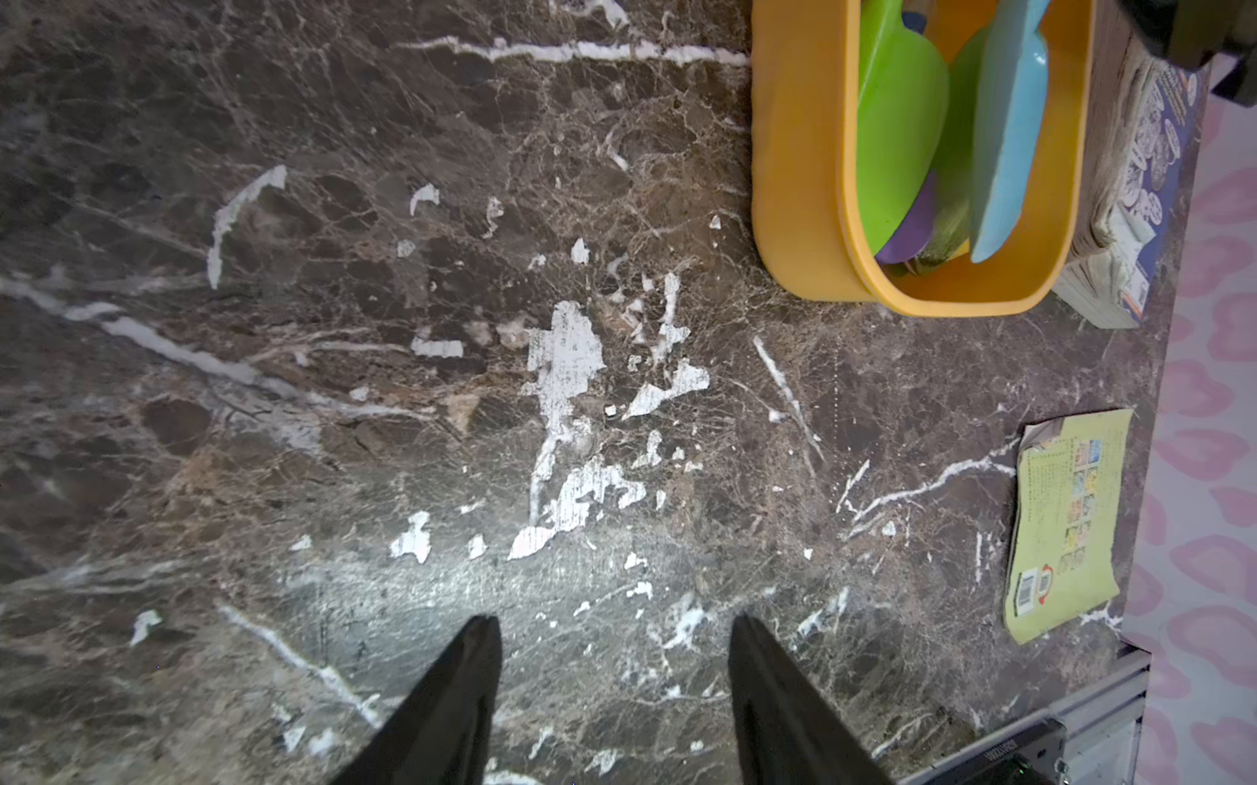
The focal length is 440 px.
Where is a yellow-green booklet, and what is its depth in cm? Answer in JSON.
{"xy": [1071, 453], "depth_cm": 37.4}
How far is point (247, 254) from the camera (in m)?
0.14
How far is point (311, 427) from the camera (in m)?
0.15
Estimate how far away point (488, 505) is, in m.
0.18
